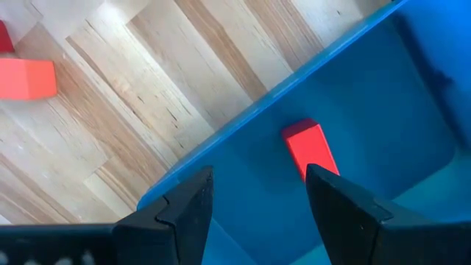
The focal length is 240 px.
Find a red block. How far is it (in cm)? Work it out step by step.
Pixel: (303, 135)
Opposite edges: (292, 158), (327, 144)
Size in pixels = √((327 − 292)² + (158 − 144)²) = 38 px
Real size ≈ 3.0 cm
Depth = focal length × real size / size in pixels = 240 × 3.0 / 38 = 18.9 cm
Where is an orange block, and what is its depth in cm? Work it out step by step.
Pixel: (26, 74)
Opposite edges: (28, 59), (28, 99)
Size in pixels = 99 − 59 = 40 px
Real size ≈ 2.9 cm
Depth = focal length × real size / size in pixels = 240 × 2.9 / 40 = 17.4 cm
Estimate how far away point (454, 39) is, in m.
0.165
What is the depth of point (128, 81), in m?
0.209
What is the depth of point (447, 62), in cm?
18.3
